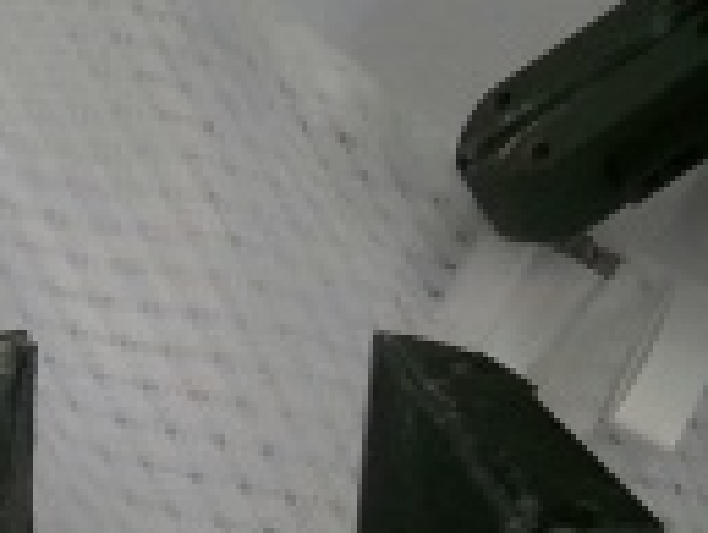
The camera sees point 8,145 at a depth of 7.3 inches.
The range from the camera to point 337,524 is 7.1 inches.
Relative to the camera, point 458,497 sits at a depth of 3.5 inches.
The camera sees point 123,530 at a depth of 6.4 inches.
